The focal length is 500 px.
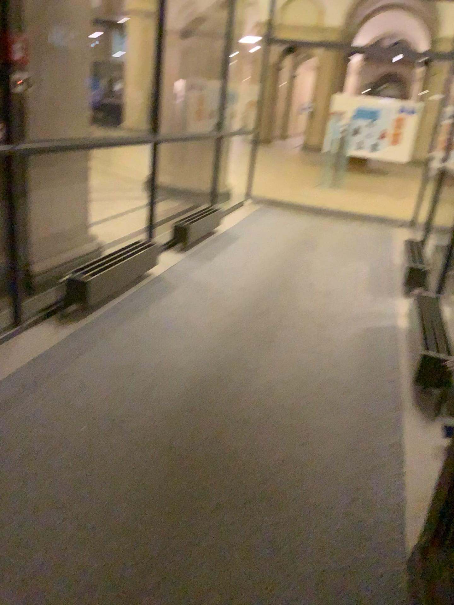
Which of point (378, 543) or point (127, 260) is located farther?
point (127, 260)

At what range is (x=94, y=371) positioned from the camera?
2.90m

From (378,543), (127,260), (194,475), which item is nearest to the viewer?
(378,543)

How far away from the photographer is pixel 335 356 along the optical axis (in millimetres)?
3400

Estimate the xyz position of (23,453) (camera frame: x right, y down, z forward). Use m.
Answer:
(-0.89, 0.69, 2.20)

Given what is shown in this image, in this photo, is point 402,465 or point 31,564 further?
point 402,465

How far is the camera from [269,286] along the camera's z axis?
458cm

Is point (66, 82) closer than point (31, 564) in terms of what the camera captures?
No

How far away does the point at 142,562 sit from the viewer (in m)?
1.74

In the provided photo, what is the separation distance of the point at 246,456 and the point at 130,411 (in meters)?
0.65

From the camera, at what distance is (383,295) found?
458cm

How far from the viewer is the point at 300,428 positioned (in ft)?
8.54

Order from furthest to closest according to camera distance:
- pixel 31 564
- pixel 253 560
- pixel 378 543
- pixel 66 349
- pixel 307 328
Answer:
pixel 307 328, pixel 66 349, pixel 378 543, pixel 253 560, pixel 31 564

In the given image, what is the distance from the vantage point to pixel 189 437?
243cm

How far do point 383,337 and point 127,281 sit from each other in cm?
205

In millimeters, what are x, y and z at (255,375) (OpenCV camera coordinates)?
(178, 487, 3057)

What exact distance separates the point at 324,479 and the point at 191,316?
1.80 metres

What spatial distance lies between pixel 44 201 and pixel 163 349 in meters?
1.56

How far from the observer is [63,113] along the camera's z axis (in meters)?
3.83

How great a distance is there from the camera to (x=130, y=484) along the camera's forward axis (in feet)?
6.86

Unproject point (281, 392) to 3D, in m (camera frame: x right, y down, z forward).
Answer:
(0.32, 0.56, 2.91)

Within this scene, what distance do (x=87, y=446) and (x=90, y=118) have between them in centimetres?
297

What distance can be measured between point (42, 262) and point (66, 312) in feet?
1.74
